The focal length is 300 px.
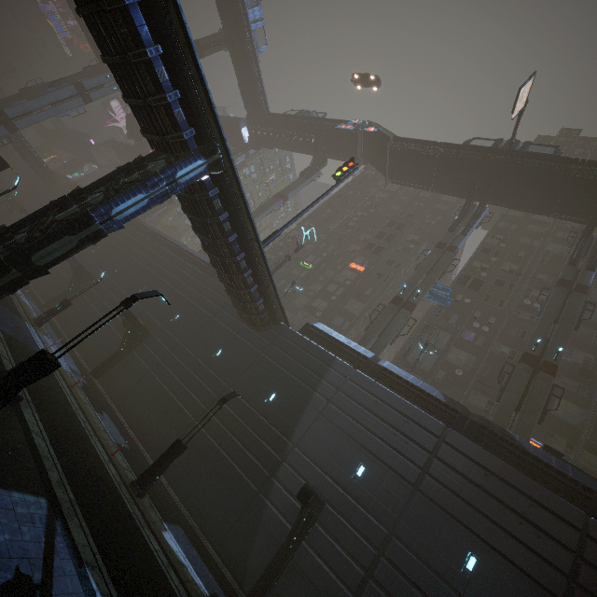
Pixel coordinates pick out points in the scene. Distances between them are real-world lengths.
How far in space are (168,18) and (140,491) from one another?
17.9 metres

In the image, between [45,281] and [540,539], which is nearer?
[540,539]

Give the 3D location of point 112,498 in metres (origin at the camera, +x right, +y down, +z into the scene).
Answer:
(-6.63, 7.13, 10.63)

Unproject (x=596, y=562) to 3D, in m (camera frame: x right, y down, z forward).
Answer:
(11.87, 10.53, 11.89)

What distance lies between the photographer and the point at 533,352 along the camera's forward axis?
2227 cm

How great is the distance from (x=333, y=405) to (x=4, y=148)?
9215 centimetres

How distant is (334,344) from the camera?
71.1ft

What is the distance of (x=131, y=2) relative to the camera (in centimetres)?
932

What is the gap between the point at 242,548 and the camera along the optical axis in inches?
567

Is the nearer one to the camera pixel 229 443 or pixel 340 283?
pixel 229 443

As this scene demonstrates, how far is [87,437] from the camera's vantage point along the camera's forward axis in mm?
12953

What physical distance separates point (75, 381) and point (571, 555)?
84.3 feet

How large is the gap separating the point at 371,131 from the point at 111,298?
36771 mm

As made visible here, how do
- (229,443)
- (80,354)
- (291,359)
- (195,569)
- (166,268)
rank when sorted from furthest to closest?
1. (166,268)
2. (80,354)
3. (291,359)
4. (229,443)
5. (195,569)

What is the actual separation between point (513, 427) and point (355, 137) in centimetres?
3854

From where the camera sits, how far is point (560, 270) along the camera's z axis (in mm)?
36688

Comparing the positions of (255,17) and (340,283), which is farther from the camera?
(255,17)

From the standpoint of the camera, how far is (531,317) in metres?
32.7

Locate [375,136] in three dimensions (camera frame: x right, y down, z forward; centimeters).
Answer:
(988, -2077, 3831)

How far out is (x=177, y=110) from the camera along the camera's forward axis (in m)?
11.7

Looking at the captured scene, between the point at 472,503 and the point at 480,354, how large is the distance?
19520 millimetres

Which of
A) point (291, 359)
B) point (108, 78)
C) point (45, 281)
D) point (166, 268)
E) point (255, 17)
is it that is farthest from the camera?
point (255, 17)

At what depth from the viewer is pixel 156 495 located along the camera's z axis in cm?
1402
